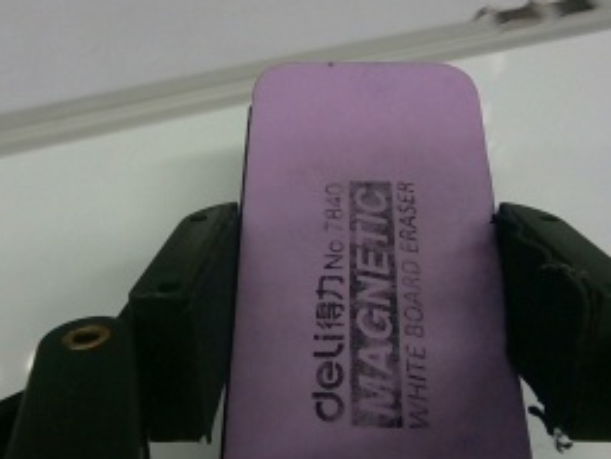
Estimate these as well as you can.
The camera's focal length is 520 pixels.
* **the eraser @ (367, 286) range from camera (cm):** 8.6
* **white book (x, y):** White book not found
